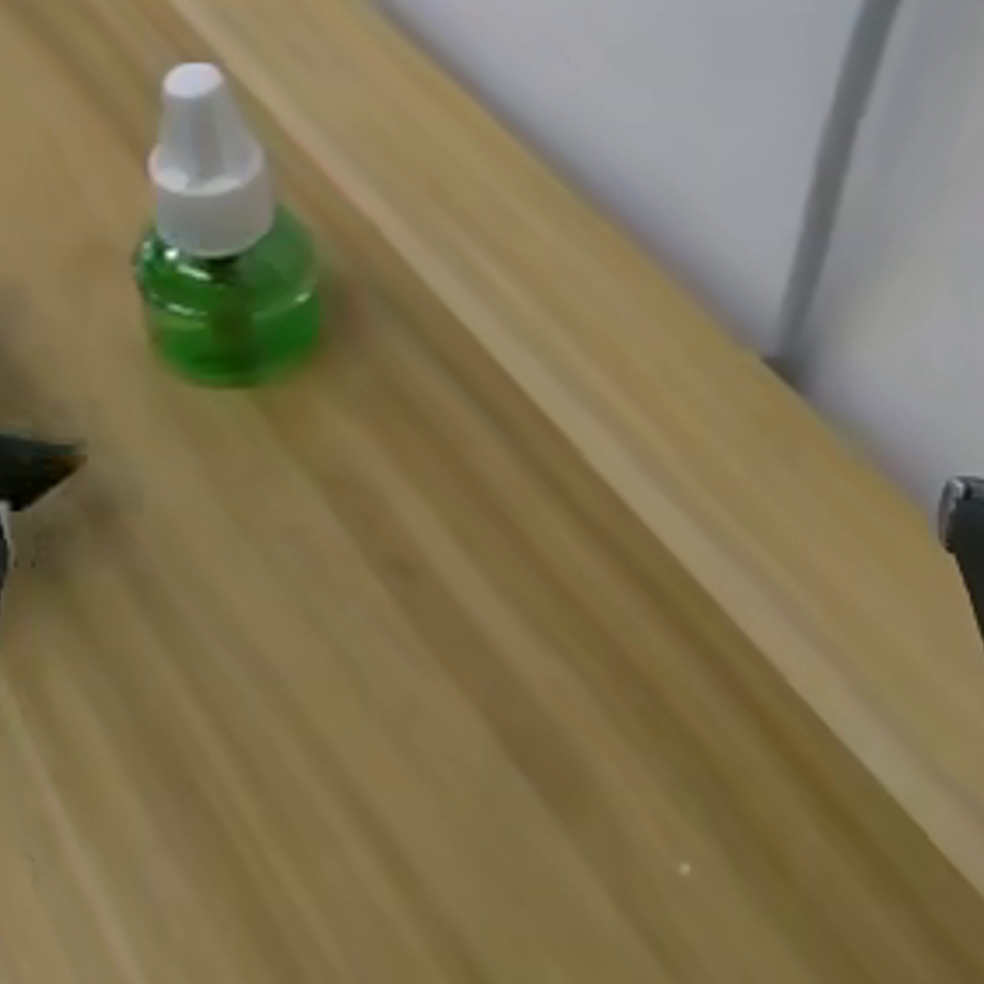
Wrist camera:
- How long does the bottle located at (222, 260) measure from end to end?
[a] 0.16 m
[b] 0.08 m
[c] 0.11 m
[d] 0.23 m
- b
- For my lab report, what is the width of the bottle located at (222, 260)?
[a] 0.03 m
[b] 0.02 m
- a
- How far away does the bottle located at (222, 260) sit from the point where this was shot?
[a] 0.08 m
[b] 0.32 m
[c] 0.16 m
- b
